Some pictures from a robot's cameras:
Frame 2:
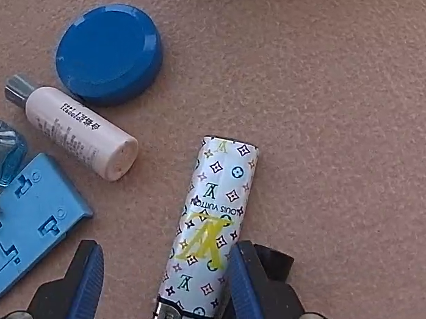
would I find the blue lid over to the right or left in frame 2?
left
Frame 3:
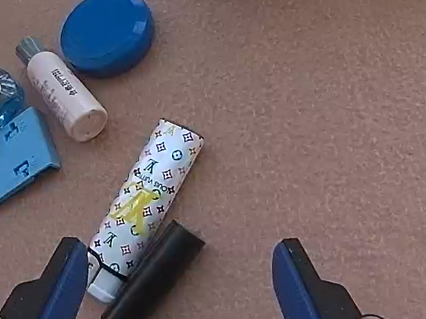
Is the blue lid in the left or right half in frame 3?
left
